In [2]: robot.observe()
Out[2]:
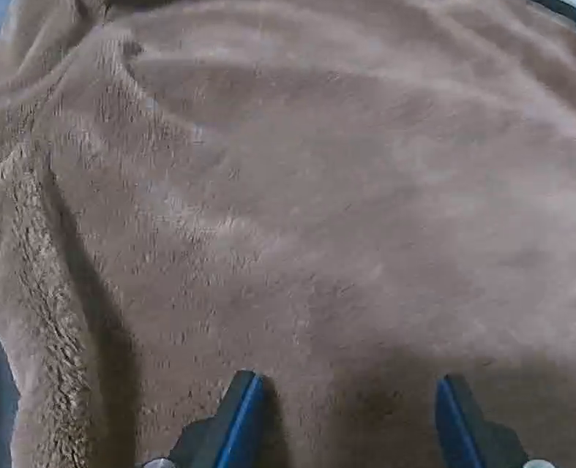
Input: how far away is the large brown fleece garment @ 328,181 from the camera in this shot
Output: Around 6.3 in.
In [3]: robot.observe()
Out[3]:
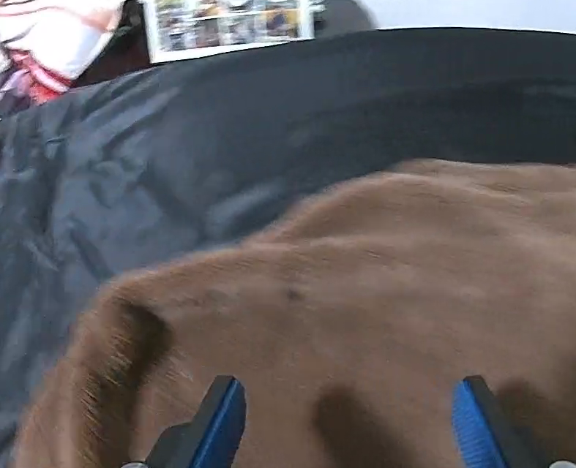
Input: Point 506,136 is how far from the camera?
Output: The camera is 9.2 in from point 506,136.
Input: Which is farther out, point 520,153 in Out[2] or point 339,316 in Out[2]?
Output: It would be point 520,153 in Out[2].
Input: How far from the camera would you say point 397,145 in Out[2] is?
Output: It's 7.0 in away.
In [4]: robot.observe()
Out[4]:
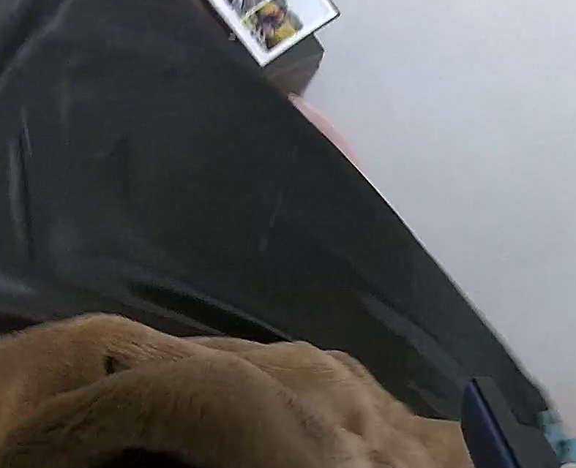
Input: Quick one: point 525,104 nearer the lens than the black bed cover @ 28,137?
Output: No.
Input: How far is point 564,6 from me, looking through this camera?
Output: About 25.9 in from the camera.
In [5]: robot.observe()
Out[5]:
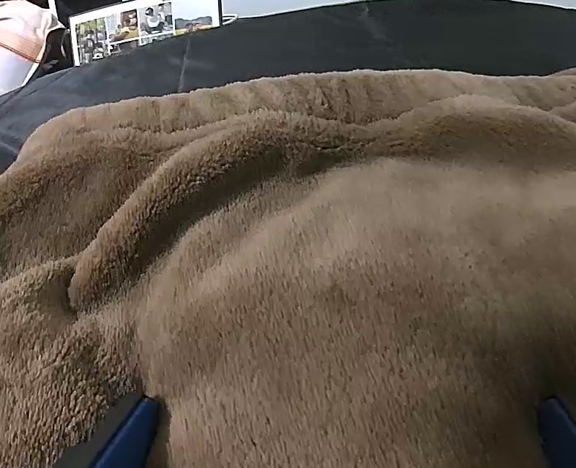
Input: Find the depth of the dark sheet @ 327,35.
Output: Approximately 12.0 in.
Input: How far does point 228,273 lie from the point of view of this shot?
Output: Looks like 4.5 in.
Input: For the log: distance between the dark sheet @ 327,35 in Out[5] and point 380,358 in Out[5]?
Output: My estimate is 10.7 in.
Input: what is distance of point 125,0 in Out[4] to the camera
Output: Somewhere near 8.7 in.
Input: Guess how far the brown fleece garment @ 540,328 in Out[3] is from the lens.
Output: The brown fleece garment @ 540,328 in Out[3] sits about 5.6 in away.
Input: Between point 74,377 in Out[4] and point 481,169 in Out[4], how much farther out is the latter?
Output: Just about 30.8 in.
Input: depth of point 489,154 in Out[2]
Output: Approximately 7.3 in.
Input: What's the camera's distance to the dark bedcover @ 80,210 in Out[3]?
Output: It's roughly 10.1 in from the lens.
